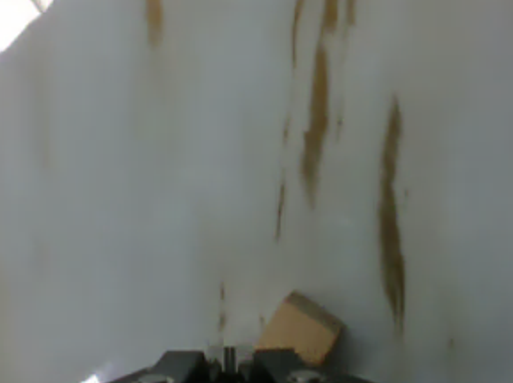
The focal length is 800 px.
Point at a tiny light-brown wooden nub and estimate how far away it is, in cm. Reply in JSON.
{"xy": [302, 330], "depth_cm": 24.9}
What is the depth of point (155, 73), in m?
0.274
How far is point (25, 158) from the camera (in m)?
0.289
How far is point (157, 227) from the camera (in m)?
0.276
